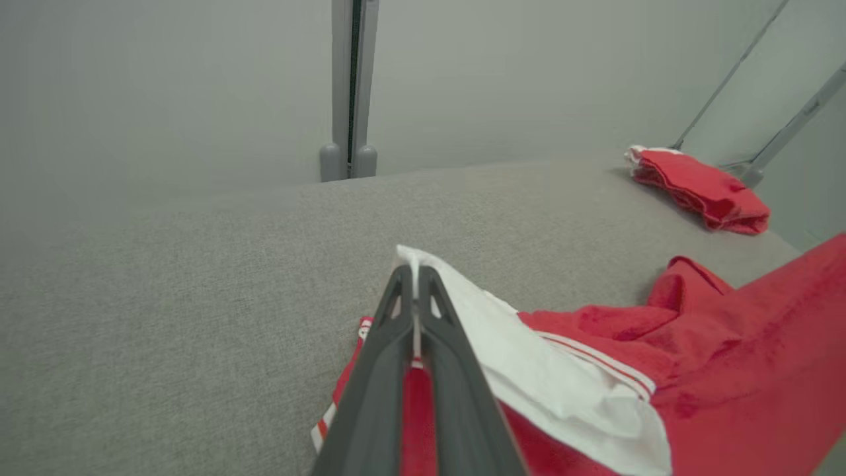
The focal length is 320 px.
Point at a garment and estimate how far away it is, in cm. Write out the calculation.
Location: (703, 189)
Opposite edges: (635, 146), (765, 230)
Size in pixels = √((765 - 635)² + (230 - 146)²) = 155 px
True size ≈ 19.5 cm
Distance = focal length × true size / size in pixels = 320 × 19.5 / 155 = 40.3 cm
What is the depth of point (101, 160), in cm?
45.3
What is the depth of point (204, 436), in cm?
15.0
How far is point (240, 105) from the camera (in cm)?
48.3
